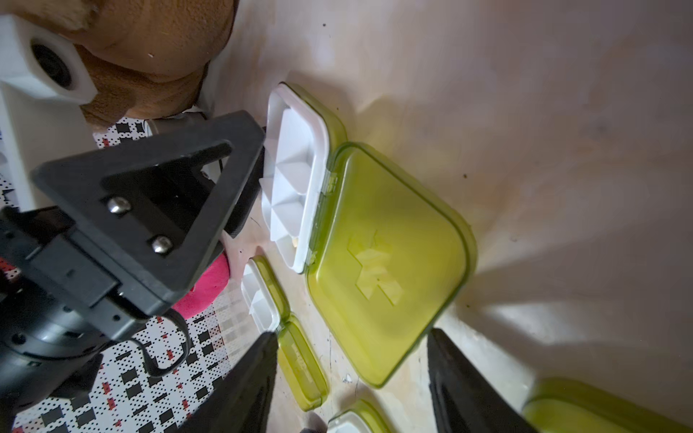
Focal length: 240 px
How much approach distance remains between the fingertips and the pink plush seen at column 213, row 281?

8.0 in

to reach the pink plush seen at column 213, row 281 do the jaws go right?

No

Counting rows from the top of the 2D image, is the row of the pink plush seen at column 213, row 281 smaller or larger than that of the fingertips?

Smaller

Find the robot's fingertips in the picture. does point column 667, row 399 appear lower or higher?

Lower

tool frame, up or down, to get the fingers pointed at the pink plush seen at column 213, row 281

Down

